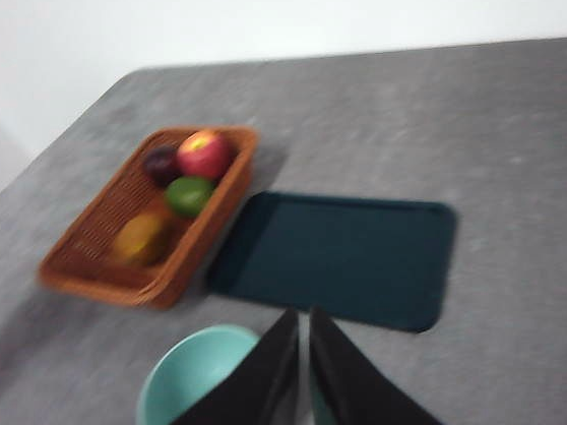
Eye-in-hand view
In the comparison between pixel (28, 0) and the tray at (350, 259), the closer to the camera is the tray at (350, 259).
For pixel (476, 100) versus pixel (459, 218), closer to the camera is pixel (459, 218).
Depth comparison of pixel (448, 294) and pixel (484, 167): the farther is pixel (484, 167).
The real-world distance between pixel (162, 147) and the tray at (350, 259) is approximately 319 mm.
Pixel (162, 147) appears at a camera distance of 648 mm.
